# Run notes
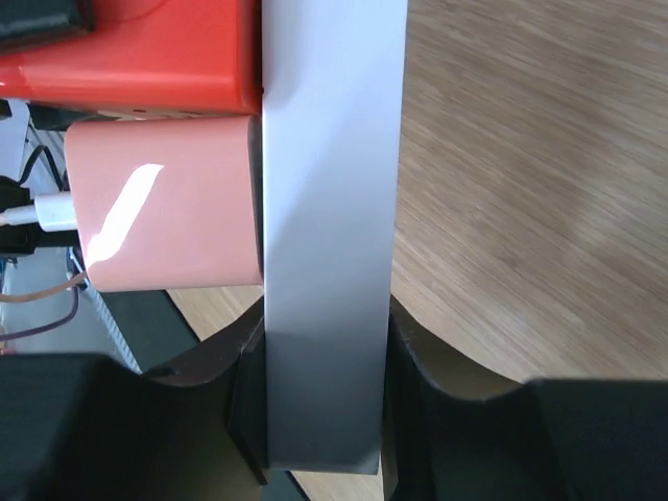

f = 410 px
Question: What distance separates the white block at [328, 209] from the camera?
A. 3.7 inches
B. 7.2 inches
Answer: A.

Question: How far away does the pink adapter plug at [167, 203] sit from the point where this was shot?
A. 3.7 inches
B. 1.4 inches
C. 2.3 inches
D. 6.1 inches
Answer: A.

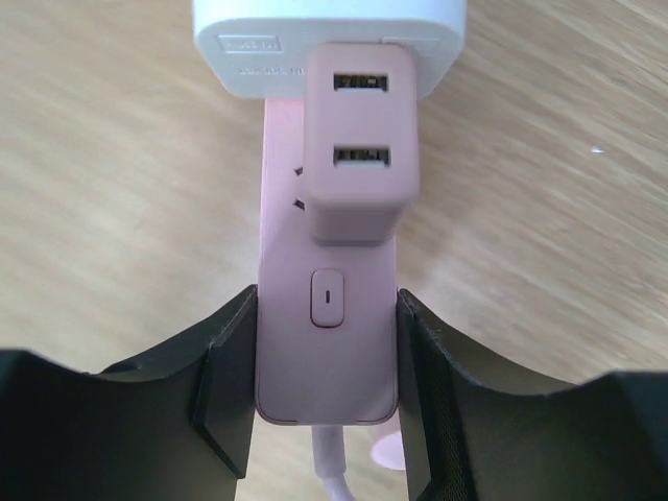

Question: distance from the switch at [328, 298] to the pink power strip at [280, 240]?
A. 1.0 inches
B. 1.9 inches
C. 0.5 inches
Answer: A.

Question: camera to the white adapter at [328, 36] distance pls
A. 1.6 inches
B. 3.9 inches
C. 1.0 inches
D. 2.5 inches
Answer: B.

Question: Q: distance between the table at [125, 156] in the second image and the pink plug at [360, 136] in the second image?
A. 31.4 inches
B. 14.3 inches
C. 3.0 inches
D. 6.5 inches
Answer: D.

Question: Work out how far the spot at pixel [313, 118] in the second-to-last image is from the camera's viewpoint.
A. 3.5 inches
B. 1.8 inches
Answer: A.

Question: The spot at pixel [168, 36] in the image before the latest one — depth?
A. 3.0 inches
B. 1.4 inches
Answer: A.

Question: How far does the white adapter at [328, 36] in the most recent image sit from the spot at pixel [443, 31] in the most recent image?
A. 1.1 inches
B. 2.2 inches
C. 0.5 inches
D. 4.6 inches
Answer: A.

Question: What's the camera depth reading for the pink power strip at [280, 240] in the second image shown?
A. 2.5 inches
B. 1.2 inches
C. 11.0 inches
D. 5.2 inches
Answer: D.

